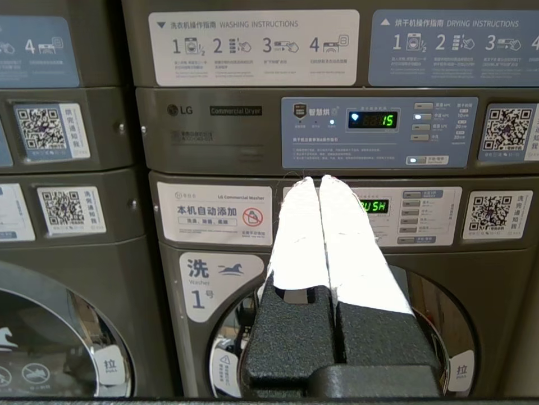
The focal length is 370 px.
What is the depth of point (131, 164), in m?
0.62
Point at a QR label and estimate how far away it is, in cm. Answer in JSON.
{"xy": [497, 211], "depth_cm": 59.4}
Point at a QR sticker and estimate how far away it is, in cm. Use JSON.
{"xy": [509, 120], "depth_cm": 53.4}
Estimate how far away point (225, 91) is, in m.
0.52
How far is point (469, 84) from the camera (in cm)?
50.9
